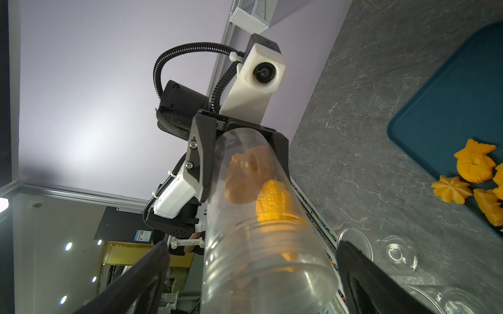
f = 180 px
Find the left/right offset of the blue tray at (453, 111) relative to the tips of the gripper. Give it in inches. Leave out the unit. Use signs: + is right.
13.6
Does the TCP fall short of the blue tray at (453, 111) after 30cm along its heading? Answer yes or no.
no
